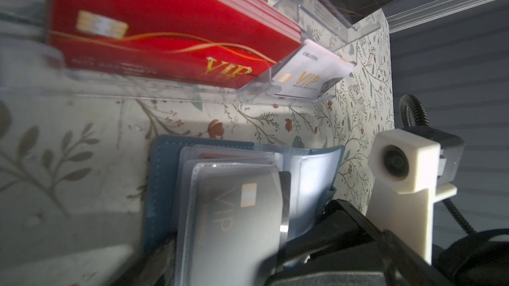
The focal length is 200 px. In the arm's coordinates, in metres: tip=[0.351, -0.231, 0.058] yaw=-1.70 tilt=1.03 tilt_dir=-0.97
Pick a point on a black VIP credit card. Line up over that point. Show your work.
Black VIP credit card: at (236, 242)
Going straight down, the gripper lands at: (250, 235)
Gap right in the image ≈ -0.007 m
Gap up in the image ≈ -0.002 m
Image right, in the arm's axes = (cos(yaw), sin(yaw)) = (cos(-1.70), sin(-1.70)) = (-0.129, -0.992)
Image up, in the arm's axes = (-sin(yaw), cos(yaw)) = (0.992, -0.129)
Move = gap right · image right + gap up · image up = -0.007 · (-0.129, -0.992) + (-0.002) · (0.992, -0.129) = (-0.001, 0.007) m
Target = tip + move = (0.351, -0.231) + (-0.001, 0.007) = (0.350, -0.224) m
Length of the move = √((-0.001)² + 0.007²) = 0.007 m
Lined up to begin with (within 0.02 m)? 0.007 < 0.02, so yes
